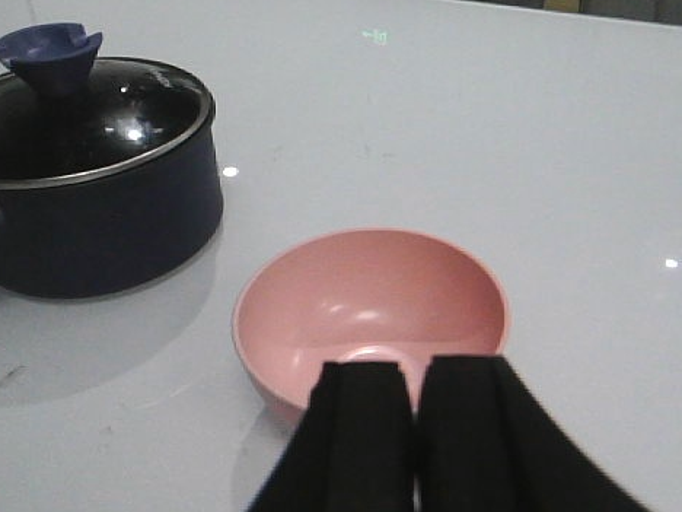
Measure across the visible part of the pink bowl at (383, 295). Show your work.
Actual span ≈ 13.3 cm
Edges: (235, 340), (505, 298)
Apparent span = √((505 − 235)² + (340 − 298)²) = 273 px
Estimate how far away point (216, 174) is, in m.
0.493
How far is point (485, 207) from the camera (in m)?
0.528
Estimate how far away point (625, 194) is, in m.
0.540
